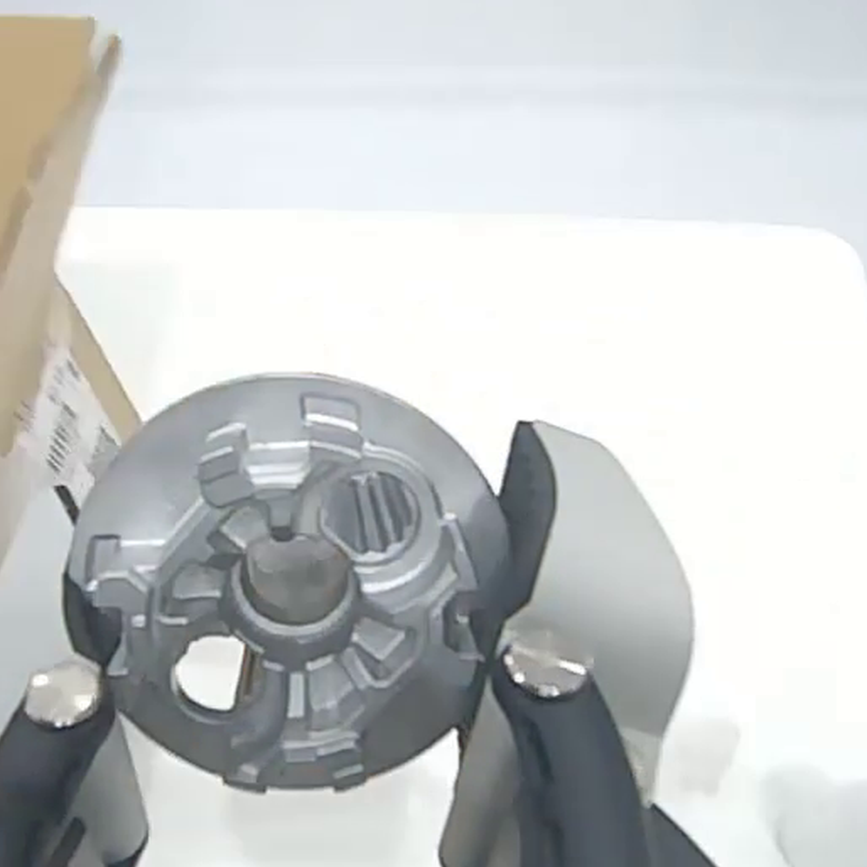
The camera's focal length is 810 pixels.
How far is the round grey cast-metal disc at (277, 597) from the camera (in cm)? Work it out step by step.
Physical size ≈ 5.5 cm
Edges: (232, 781), (331, 378)
Size in the image = sqrt((331 - 232)^2 + (781 - 378)^2) = 415 px
Depth = focal length * physical size / size in the image = 810 * 5.5 / 415 = 10.7 cm
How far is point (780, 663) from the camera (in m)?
0.374
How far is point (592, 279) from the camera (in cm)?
48.2
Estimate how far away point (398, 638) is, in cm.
10.3
